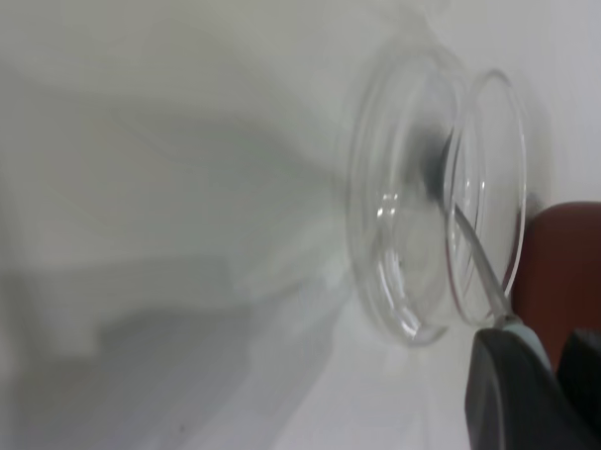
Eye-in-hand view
Along the viewing direction, how far away is the spot at pixel (x=398, y=418)?
That's 198 mm.
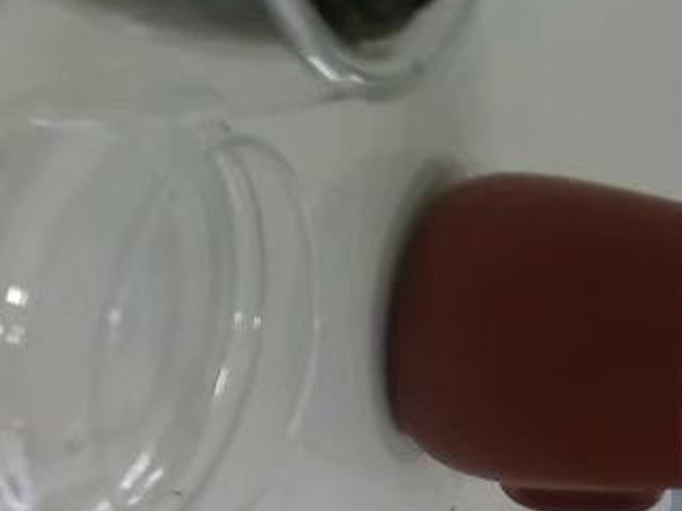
Along the viewing direction, how far away is the spot at pixel (x=519, y=325)?
That's 343 mm.
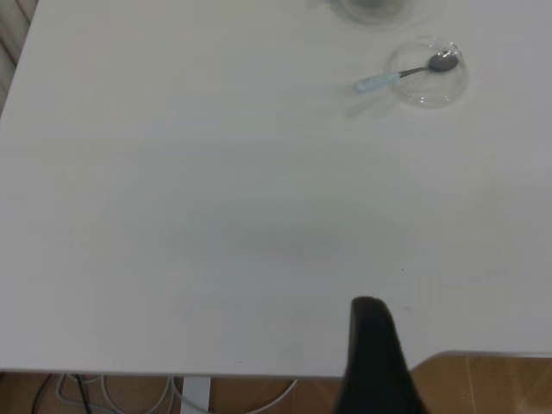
Along the viewing direction, how far away is the spot at pixel (x=471, y=173)?
That's 526 mm.
